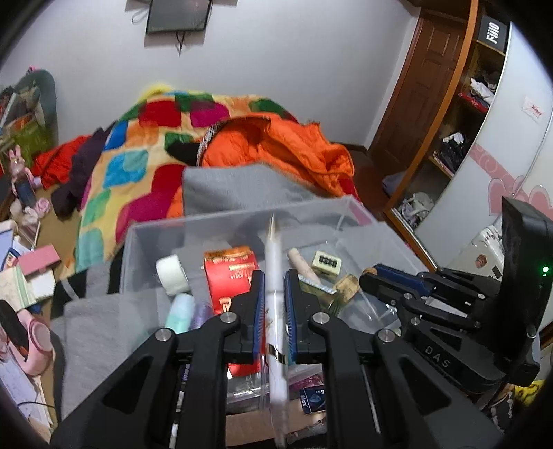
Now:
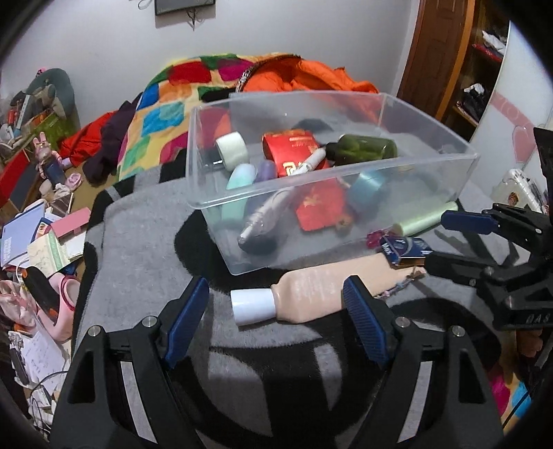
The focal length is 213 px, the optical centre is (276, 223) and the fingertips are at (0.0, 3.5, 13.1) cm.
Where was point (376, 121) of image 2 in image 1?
[335, 223]
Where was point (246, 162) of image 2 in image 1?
[186, 293]
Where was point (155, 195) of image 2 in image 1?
[104, 309]
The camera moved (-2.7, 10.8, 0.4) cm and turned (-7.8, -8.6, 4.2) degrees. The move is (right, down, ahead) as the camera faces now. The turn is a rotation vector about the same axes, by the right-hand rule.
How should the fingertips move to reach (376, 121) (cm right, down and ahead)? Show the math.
In image 1: (335, 223)
Lens distortion: too large to triangulate
Estimated depth ≈ 25.8 cm
Right of the camera ≈ 14.4 cm
Down from the camera ≈ -14.7 cm
From the fingertips = (right, down, depth) - fingertips = (14.4, -14.7, 25.8) - (0.0, 3.5, 13.1) = (14.4, -18.2, 12.7) cm
Would closing now pinch that exact spot? no
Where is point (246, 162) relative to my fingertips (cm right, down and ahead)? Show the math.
In image 1: (186, 293)
Lens distortion: too large to triangulate
Estimated depth ≈ 20.6 cm
Right of the camera ≈ -3.0 cm
Down from the camera ≈ -6.1 cm
From the fingertips = (right, down, depth) - fingertips = (-3.0, -6.1, 20.6) - (0.0, 3.5, 13.1) = (-3.0, -9.6, 7.5) cm
Would closing now pinch that exact spot? no
